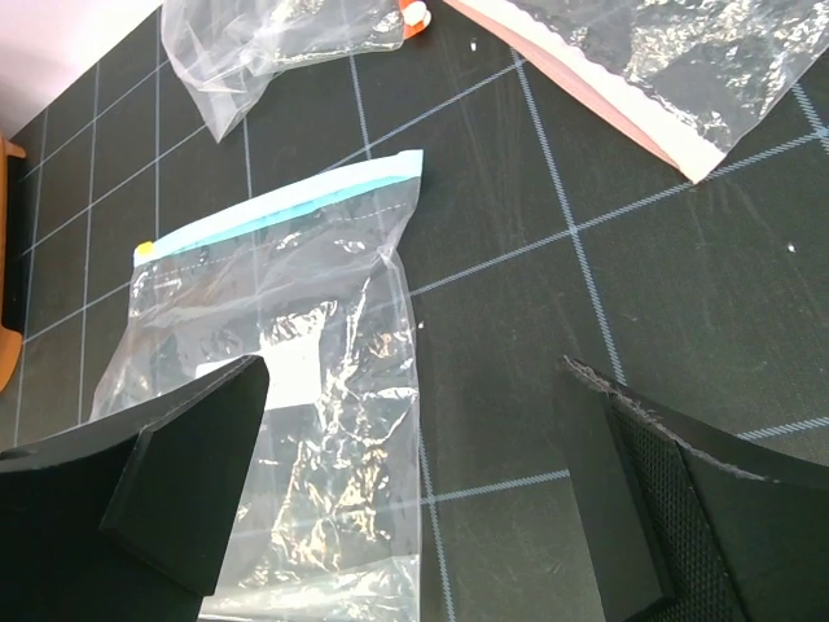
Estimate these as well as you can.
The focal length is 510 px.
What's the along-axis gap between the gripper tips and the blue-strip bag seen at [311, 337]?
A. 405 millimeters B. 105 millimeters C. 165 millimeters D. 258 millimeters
B
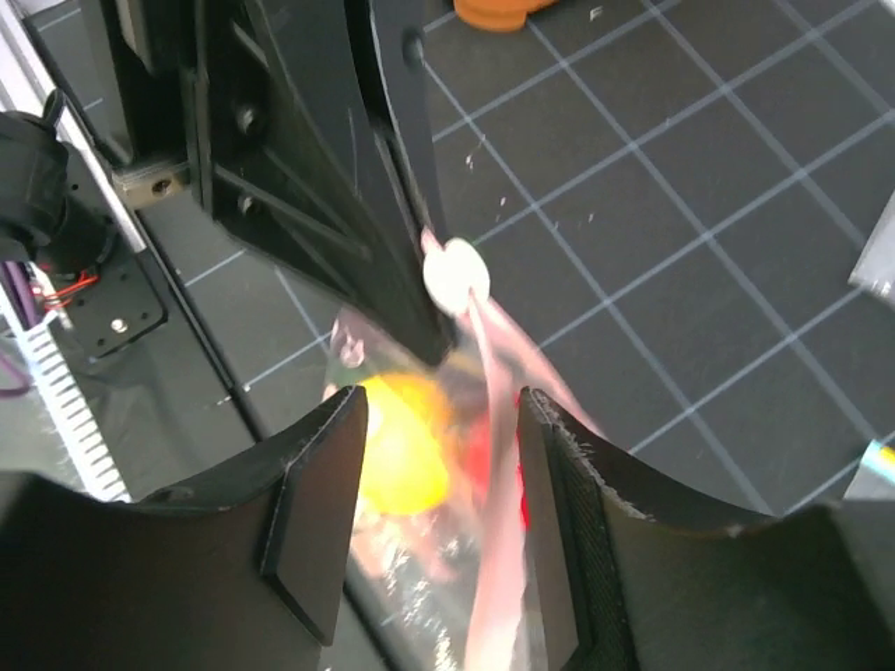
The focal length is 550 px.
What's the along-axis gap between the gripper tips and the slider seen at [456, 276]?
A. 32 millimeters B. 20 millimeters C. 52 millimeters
B
